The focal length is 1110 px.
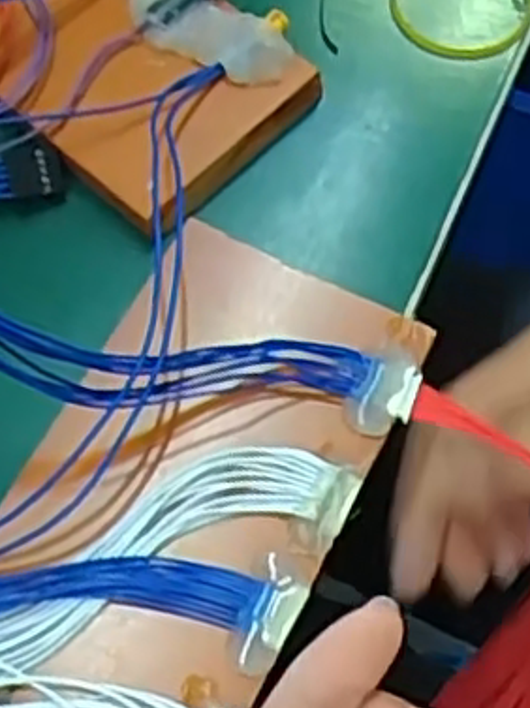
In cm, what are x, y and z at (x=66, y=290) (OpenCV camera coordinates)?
(-5.5, -1.8, 30.9)

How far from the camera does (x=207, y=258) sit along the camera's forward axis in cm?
29.5

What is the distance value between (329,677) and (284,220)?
0.13 m

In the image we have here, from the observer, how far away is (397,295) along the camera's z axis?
29.9cm

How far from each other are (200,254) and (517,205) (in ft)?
1.55

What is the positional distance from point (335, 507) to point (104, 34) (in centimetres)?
15.9

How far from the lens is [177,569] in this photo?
258 mm

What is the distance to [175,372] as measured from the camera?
26.1 cm

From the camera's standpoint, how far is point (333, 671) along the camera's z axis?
0.802 feet

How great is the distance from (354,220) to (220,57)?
0.06 m

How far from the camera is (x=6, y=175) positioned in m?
0.31

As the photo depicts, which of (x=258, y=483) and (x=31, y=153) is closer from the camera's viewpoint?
(x=258, y=483)

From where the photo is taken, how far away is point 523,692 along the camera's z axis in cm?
36.9

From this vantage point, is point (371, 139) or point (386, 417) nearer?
point (386, 417)

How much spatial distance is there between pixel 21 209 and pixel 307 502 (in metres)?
0.12

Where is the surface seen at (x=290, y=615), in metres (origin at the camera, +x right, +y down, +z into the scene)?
(0.006, 0.058, 0.253)

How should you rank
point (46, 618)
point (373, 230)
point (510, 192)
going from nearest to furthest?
point (46, 618) → point (373, 230) → point (510, 192)

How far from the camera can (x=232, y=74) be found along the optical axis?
318 millimetres

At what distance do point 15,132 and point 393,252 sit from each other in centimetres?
11.0

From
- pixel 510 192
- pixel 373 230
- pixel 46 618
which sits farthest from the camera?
pixel 510 192

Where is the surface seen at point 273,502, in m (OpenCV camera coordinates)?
(0.002, 0.035, 0.263)

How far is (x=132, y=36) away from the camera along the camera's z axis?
323 mm
